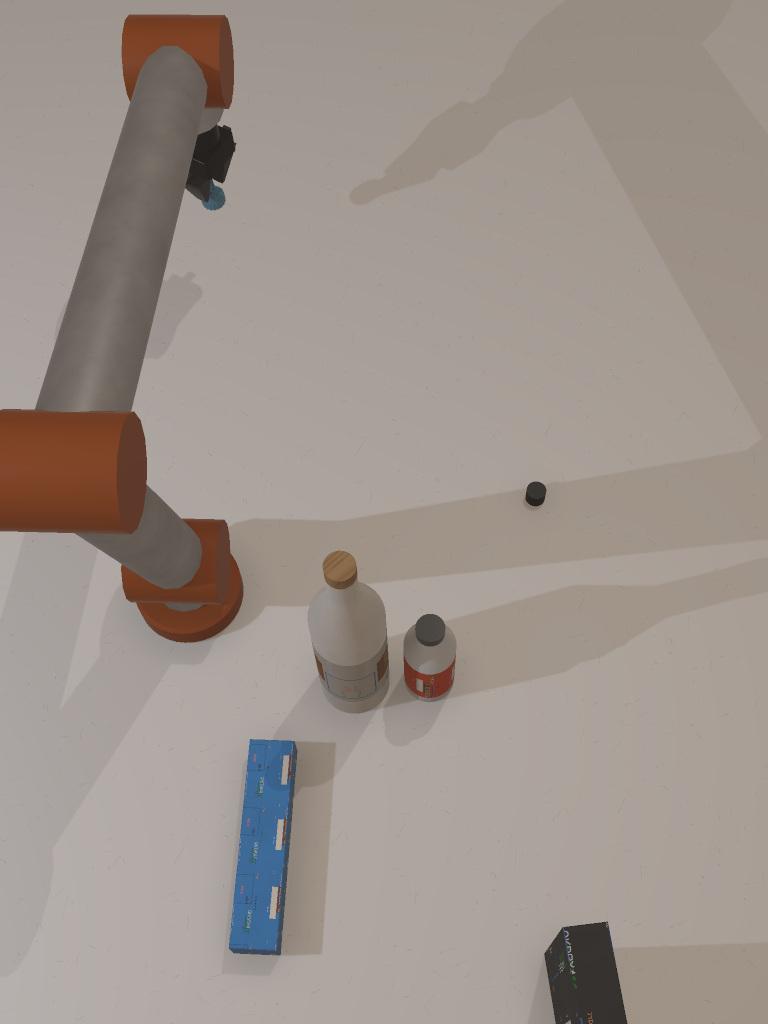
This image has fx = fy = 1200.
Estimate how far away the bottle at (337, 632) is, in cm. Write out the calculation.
True span ≈ 7.3 cm
Edges: (310, 635), (386, 629)
Span in the image = √((386 - 310)² + (635 - 629)²) = 76 px
Depth = focal length · true span / span in the image = 1200 · 7.3 / 76 = 115.3 cm
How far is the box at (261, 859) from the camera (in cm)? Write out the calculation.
True span ≈ 21.0 cm
Edges: (254, 953), (272, 740)
Span in the image = √((272 - 254)² + (953 - 740)²) = 214 px
Depth = focal length · true span / span in the image = 1200 · 21.0 / 214 = 117.8 cm
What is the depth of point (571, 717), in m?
1.302
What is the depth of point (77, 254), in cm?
161.4
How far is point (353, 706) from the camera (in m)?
1.288
